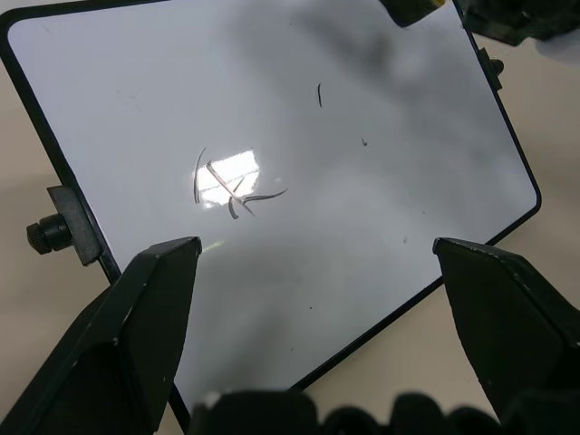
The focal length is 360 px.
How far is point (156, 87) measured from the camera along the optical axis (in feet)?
0.504

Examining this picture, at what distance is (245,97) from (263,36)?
0.036 metres

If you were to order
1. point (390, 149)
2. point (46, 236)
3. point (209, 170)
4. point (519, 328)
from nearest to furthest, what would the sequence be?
1. point (519, 328)
2. point (46, 236)
3. point (209, 170)
4. point (390, 149)

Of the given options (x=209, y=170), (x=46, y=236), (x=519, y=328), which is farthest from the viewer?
(x=209, y=170)

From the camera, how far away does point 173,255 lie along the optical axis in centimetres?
8.3

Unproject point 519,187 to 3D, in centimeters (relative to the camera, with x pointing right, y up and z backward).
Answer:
(15.5, 2.2, -23.9)

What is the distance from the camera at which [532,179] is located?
24.6 cm

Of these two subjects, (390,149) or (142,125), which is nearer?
(142,125)

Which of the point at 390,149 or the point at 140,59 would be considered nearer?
the point at 140,59

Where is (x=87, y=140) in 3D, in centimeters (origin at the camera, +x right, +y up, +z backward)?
(-8.0, 3.1, -14.0)

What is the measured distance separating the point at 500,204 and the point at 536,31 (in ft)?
0.393

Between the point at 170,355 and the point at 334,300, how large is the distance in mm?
105

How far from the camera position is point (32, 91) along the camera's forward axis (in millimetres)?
134

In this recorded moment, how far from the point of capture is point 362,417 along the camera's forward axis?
5.8cm

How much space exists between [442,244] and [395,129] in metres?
0.116

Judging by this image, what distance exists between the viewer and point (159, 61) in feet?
0.511

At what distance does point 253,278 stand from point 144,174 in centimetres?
6.3

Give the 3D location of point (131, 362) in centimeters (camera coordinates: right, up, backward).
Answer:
(-2.8, -2.5, -6.2)

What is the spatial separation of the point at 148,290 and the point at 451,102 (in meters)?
0.219

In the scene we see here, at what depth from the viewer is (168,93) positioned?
0.510ft

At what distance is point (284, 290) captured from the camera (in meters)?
0.163

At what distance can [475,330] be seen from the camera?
8.4cm

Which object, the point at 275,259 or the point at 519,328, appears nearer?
the point at 519,328
